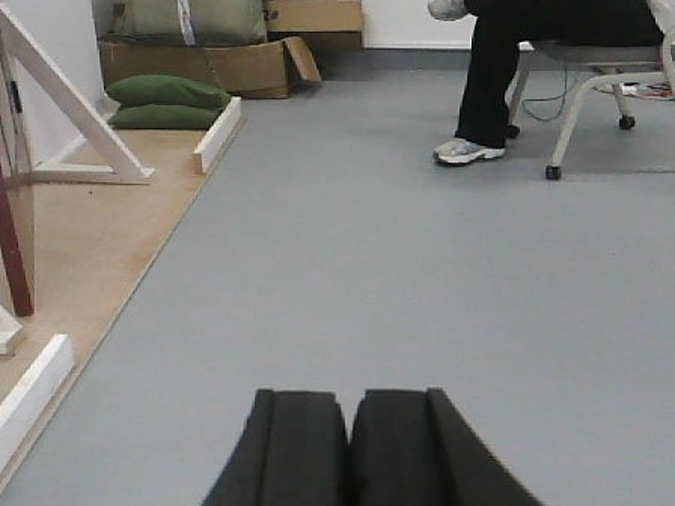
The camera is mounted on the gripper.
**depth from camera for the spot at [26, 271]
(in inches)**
Roughly 70.3 in.

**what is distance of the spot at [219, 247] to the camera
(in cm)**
Roughly 211.7 cm.

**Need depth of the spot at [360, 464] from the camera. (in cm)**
Roughly 11.7 cm.

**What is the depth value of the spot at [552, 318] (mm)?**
Roughly 1779 mm.

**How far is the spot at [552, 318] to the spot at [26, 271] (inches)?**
Roughly 49.2 in.

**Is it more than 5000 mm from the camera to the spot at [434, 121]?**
No.

